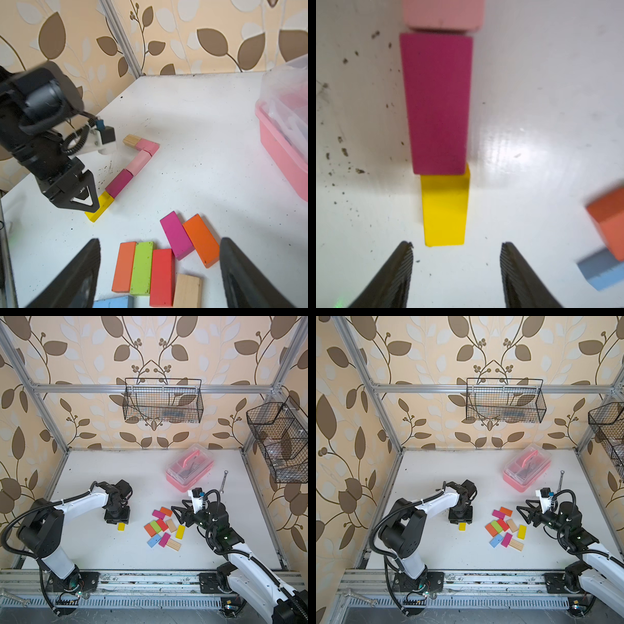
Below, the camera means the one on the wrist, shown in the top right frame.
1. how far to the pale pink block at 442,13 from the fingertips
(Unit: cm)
10.3 cm
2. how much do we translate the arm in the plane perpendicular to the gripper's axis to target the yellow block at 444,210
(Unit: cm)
left 0.8 cm, then up 1.1 cm
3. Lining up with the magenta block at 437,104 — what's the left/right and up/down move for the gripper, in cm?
left 0.9 cm, then up 7.2 cm
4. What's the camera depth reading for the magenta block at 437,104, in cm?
7.7 cm
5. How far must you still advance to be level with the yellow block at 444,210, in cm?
1.7 cm
